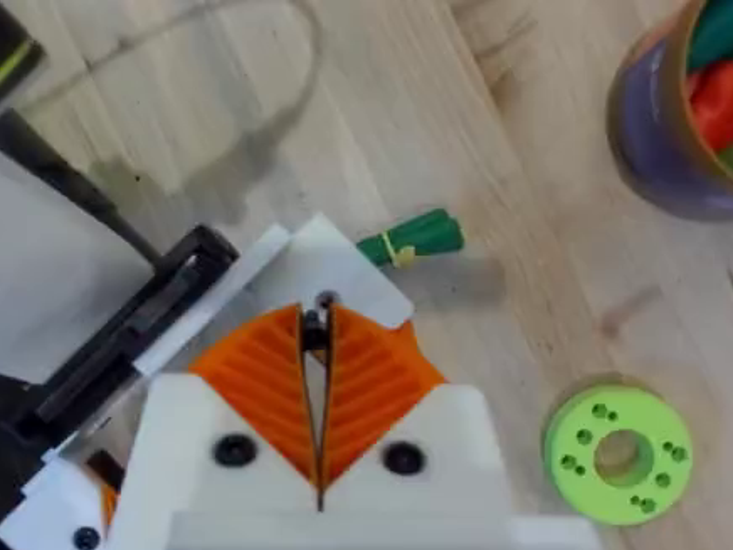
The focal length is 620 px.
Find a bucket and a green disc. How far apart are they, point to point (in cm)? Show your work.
Bucket: pixel (671, 167), depth: about 33.6 cm
Green disc: pixel (622, 497), depth: about 39.1 cm
Offset in the image plane: about 19.8 cm
Depth offset = 39.1 - 33.6 = 5.5 cm
Straight-line distance = sqrt(offset in the image plane^2 + depth offset^2) = sqrt(19.8^2 + 5.5^2) = 20.5 cm
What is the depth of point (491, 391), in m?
0.408
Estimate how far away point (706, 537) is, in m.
0.412
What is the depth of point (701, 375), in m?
0.406
